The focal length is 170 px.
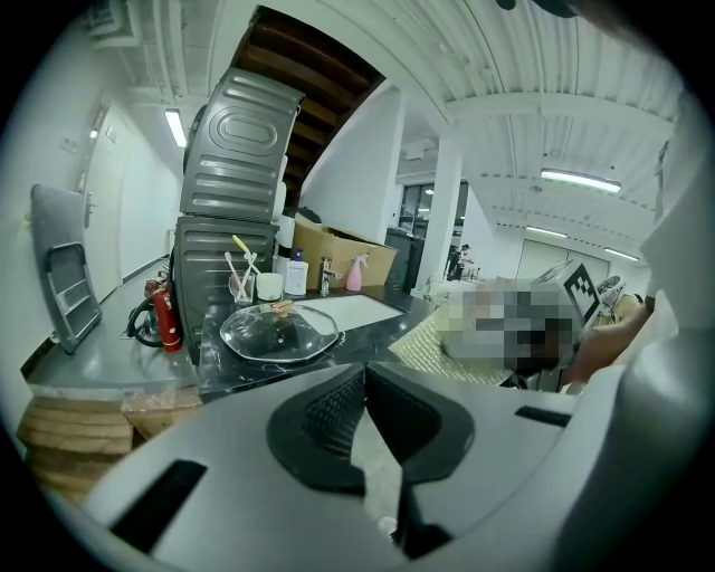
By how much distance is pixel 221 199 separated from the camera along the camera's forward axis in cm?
63.3

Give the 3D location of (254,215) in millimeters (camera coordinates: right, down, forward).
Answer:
(-553, -353, 766)

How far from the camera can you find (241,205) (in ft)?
2.321

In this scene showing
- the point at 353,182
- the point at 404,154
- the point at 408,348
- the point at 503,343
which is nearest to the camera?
the point at 503,343

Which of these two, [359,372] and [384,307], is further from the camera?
[384,307]

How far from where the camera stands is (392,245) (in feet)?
5.436

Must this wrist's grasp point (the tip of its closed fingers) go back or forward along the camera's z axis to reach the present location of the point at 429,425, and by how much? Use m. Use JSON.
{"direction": "back", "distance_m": 0.058}

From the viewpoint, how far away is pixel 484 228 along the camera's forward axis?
4.911 metres

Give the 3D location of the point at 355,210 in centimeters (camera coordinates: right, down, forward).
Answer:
(-3.9, -69.5, 155.6)

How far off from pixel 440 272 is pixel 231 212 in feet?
6.547

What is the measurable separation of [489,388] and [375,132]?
198.7cm

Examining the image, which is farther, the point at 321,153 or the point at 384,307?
the point at 321,153

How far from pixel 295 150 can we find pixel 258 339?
2.261 m

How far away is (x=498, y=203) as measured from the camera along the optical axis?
3.429m

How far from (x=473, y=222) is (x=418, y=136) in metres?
3.875

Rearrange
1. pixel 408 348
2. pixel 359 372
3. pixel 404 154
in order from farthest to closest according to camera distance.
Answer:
1. pixel 404 154
2. pixel 408 348
3. pixel 359 372

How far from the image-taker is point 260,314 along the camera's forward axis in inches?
18.47

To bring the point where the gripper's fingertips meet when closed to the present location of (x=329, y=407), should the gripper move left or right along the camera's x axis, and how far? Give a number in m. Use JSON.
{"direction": "left", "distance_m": 0.022}

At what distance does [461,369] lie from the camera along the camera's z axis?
15.0 cm

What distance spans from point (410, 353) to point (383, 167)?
1575 millimetres

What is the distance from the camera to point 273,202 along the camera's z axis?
32.08 inches

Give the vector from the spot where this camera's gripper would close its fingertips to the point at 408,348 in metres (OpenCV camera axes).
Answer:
(0.046, 0.020, 0.067)

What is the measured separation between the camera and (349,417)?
0.260 ft

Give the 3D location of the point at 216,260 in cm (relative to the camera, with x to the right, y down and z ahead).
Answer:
(-72.1, -10.8, 69.4)

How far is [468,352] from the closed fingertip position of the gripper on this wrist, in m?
0.101

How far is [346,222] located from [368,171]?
1.780 feet

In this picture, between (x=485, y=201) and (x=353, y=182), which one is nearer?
(x=353, y=182)
